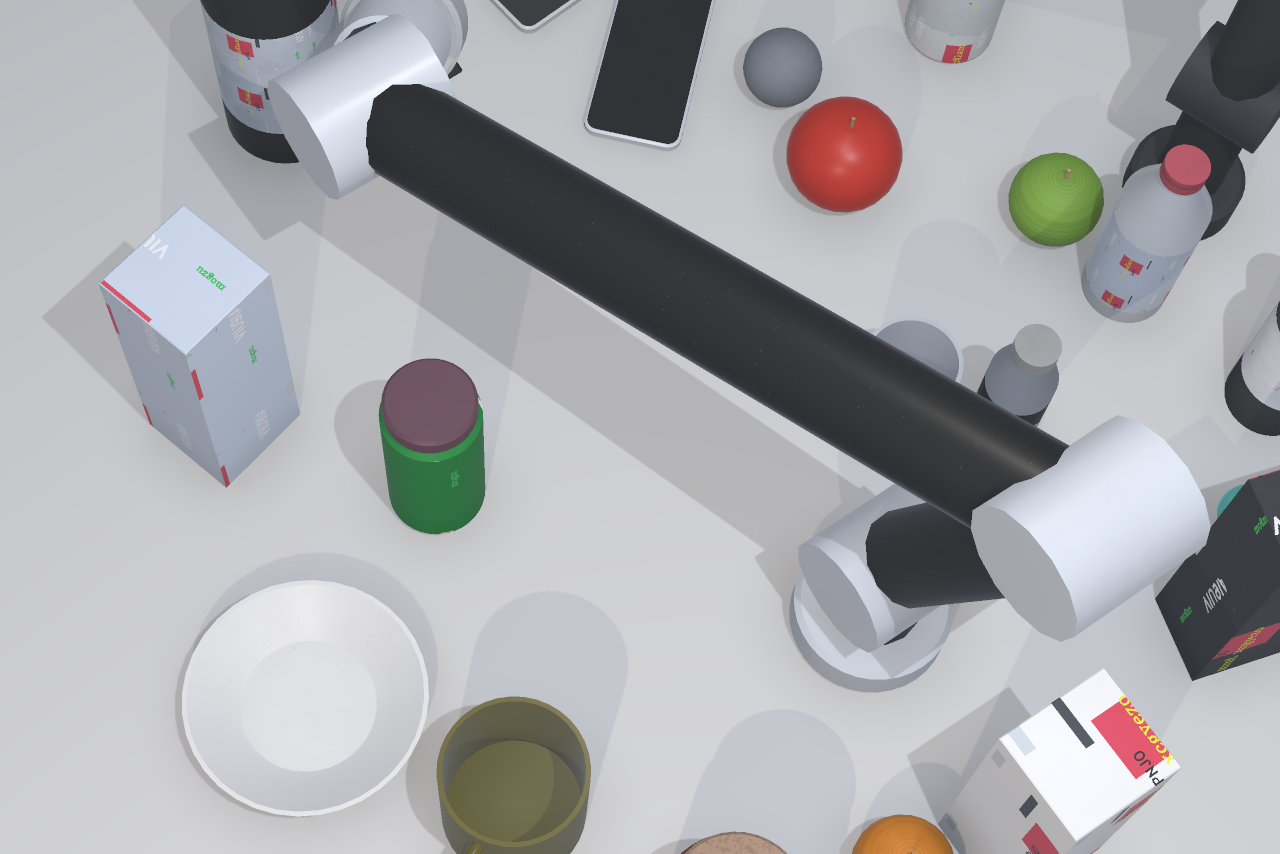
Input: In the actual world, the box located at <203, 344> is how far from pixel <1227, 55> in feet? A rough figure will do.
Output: 2 ft
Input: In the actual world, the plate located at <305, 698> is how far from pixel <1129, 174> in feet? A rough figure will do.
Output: 2 ft
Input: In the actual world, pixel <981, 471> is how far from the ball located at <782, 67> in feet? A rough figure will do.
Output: 2 ft
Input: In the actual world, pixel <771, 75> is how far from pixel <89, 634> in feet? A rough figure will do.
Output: 2 ft
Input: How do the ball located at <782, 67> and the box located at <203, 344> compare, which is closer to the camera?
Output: the box
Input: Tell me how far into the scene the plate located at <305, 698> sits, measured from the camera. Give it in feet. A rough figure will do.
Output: 5 ft
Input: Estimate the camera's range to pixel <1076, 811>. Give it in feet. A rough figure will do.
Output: 4 ft
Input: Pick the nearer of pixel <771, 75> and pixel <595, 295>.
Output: pixel <595, 295>
